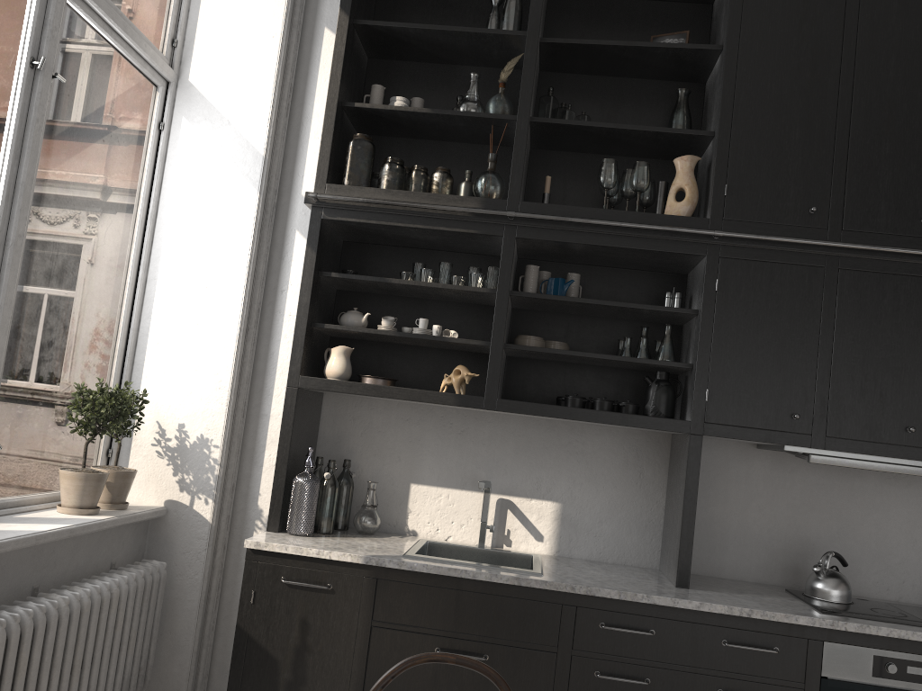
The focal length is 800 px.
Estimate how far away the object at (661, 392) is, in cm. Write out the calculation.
Endpoints: (663, 371), (663, 417)
Physical size ≈ 18.6 cm
Size in pixels = 417 - 371 = 46 px
Depth = focal length * physical size / size in pixels = 800 * 18.6 / 46 = 323.5 cm
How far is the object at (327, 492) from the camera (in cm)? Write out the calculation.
Endpoints: (332, 459), (322, 534)
Physical size ≈ 31.5 cm
Size in pixels = sqrt((332 - 322)^2 + (534 - 459)^2) = 76 px
Depth = focal length * physical size / size in pixels = 800 * 31.5 / 76 = 331.6 cm
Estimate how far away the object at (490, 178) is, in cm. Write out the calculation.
Endpoints: (492, 125), (485, 198)
Physical size ≈ 30.5 cm
Size in pixels = sqrt((492 - 485)^2 + (198 - 125)^2) = 73 px
Depth = focal length * physical size / size in pixels = 800 * 30.5 / 73 = 334.2 cm
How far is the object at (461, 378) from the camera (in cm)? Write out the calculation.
Endpoints: (463, 365), (441, 392)
Physical size ≈ 14.4 cm
Size in pixels = sqrt((463 - 441)^2 + (392 - 365)^2) = 35 px
Depth = focal length * physical size / size in pixels = 800 * 14.4 / 35 = 329.1 cm
